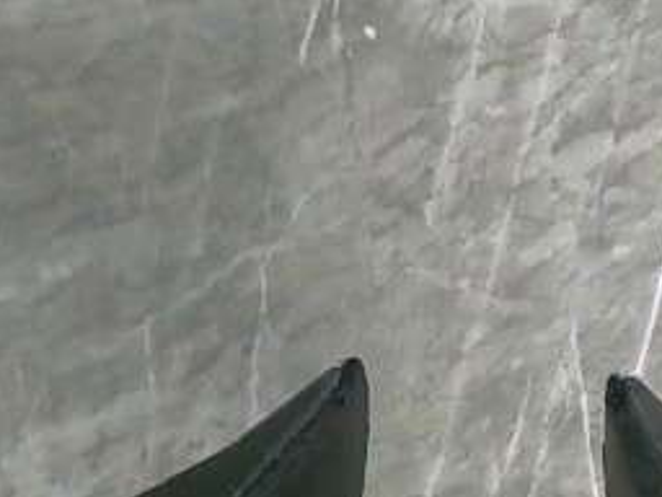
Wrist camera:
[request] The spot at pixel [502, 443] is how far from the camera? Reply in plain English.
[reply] Measured from the camera, the spot at pixel [502, 443] is 34.0 centimetres away.
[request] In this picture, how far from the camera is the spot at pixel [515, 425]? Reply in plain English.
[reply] The distance between the lens and the spot at pixel [515, 425] is 34.1 centimetres.
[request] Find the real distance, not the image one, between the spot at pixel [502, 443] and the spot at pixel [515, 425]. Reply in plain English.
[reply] A string stretched from the spot at pixel [502, 443] to the spot at pixel [515, 425] would measure 0.8 centimetres.
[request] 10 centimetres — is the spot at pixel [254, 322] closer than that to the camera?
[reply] No
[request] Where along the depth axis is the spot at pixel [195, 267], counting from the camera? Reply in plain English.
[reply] The camera depth at the spot at pixel [195, 267] is 27.8 centimetres.
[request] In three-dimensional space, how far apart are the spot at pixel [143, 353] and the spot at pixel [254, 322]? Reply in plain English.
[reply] Taking depth into account, the spot at pixel [143, 353] and the spot at pixel [254, 322] are 3.1 centimetres apart.
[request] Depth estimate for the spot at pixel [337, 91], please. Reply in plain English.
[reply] The depth of the spot at pixel [337, 91] is 28.7 centimetres.
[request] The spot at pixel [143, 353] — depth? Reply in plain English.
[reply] From where the picture was taken, the spot at pixel [143, 353] is about 27.6 centimetres away.
